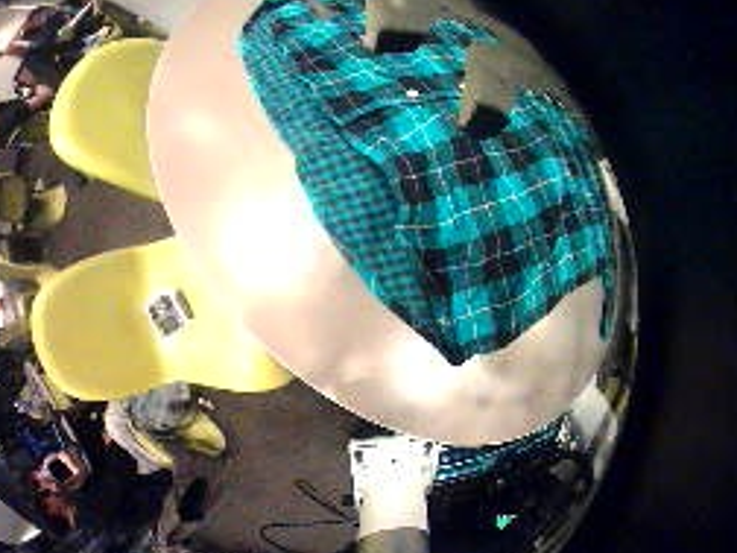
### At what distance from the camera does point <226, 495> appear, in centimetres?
Close to 100cm.

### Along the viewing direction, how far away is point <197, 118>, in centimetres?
Depth: 18cm.

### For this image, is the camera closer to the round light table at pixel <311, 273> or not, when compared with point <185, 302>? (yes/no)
Yes.

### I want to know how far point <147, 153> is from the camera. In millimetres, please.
Roughly 252mm.

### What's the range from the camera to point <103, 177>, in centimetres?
Close to 18cm.

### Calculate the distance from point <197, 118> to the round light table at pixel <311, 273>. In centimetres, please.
Roughly 23cm in a straight line.

